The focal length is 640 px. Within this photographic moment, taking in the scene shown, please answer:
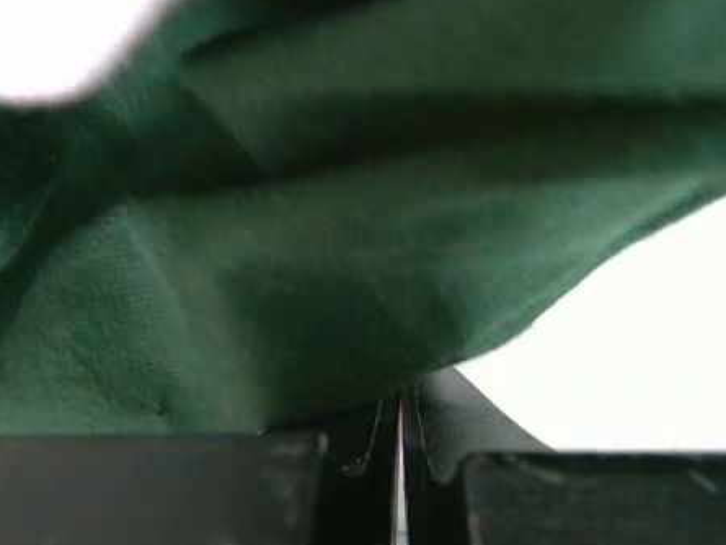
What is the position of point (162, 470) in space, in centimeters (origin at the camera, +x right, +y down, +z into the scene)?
(-1.0, 1.0, 3.4)

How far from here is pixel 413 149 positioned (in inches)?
3.64

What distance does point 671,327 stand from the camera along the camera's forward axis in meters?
0.152

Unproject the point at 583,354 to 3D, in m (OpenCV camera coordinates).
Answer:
(0.057, 0.021, 0.164)

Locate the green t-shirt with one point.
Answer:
(356,212)

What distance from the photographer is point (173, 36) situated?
0.288 ft

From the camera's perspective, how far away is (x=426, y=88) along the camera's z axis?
0.284ft

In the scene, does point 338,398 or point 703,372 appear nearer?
point 338,398

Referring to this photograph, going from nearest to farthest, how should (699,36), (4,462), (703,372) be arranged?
(4,462) < (699,36) < (703,372)

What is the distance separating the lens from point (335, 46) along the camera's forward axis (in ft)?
0.278

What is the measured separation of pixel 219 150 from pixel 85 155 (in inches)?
0.86

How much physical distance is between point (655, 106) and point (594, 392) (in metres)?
0.115

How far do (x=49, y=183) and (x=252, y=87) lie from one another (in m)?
0.038

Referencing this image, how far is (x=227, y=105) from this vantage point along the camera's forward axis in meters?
0.091

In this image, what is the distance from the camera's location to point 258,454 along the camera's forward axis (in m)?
0.035

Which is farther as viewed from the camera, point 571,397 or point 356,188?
point 571,397

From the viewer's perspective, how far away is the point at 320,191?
9.4 centimetres
